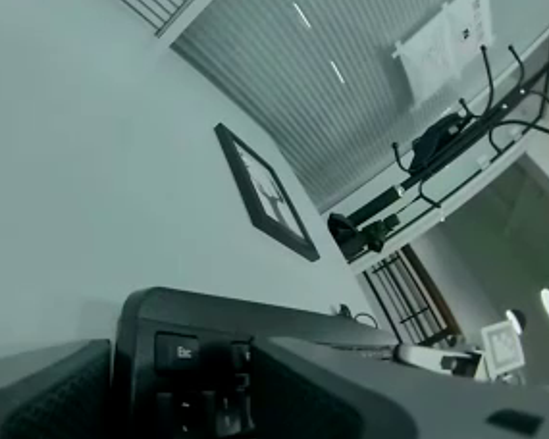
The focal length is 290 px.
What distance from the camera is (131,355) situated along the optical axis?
0.294ft

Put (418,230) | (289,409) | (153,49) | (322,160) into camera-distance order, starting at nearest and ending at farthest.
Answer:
(289,409), (153,49), (322,160), (418,230)

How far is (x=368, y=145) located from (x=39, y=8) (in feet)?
3.912

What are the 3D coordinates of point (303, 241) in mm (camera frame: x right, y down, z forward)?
(41, 31, 421)

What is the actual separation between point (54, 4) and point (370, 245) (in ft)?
3.336

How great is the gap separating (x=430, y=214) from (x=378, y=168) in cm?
93.3

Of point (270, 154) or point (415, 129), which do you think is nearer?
point (270, 154)

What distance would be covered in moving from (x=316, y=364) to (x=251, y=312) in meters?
0.046

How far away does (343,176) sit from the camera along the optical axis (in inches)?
51.16

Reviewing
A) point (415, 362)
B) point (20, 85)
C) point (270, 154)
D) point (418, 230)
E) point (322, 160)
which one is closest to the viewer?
point (20, 85)

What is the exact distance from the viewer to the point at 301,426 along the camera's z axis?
88mm

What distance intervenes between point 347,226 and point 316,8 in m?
0.658

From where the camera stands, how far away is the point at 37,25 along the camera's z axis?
0.170m

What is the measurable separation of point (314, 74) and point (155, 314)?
2.948ft

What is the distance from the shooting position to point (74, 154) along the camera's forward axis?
13.9 centimetres

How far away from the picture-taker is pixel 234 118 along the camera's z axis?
61.4cm

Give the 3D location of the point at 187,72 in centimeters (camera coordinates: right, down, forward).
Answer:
(-16.6, -30.9, 53.8)

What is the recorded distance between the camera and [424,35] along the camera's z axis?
86.4 cm

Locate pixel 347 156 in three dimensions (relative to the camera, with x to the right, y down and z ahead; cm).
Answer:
(30.3, -24.9, 120.8)

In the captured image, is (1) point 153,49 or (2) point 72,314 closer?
(2) point 72,314

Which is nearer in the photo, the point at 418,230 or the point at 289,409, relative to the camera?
the point at 289,409

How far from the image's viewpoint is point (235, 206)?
12.27 inches

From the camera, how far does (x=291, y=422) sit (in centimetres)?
9.2
